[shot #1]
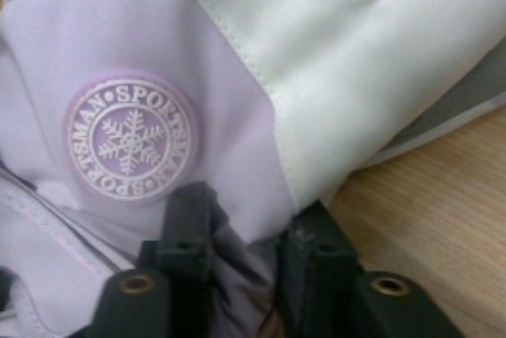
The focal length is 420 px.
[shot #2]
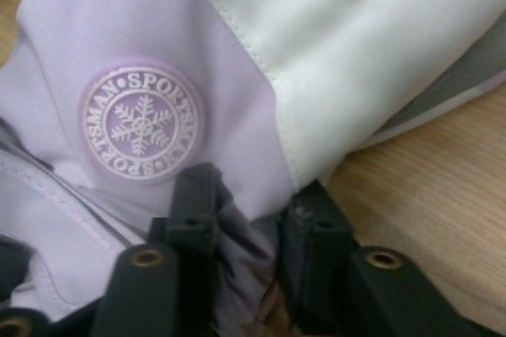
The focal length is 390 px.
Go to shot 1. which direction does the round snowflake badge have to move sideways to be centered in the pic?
Right
